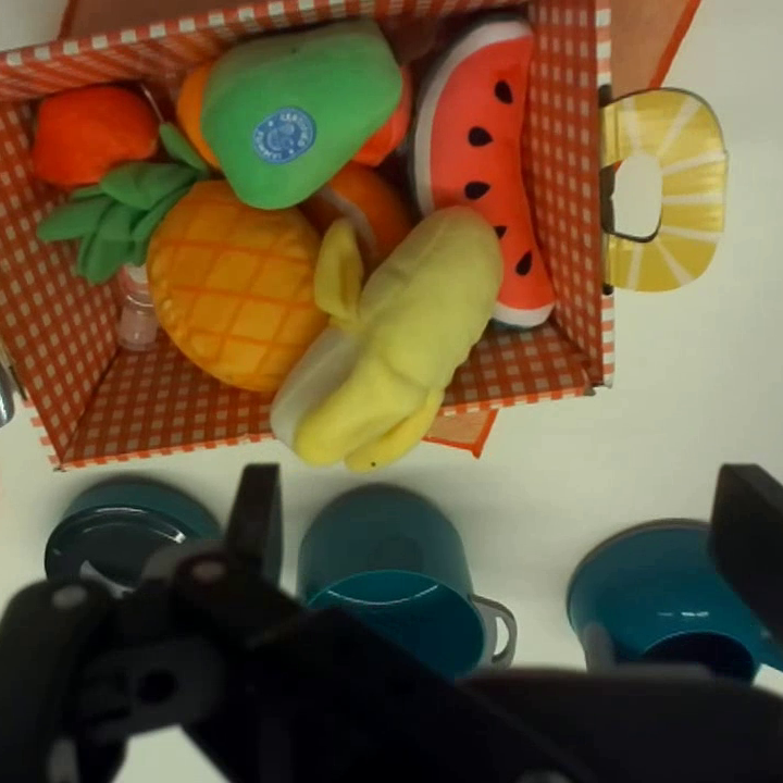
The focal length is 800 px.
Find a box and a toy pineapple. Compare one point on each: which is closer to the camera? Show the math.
Box: pixel (159, 440), depth ≈ 37.2 cm
Toy pineapple: pixel (236, 288), depth ≈ 33.5 cm
Compare the depths: 33.5 < 37.2
Closer to the camera: toy pineapple
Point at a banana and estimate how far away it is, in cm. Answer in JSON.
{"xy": [420, 314], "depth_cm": 31.3}
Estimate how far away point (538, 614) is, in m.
0.565
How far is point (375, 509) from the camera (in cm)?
48.4
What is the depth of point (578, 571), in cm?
53.4
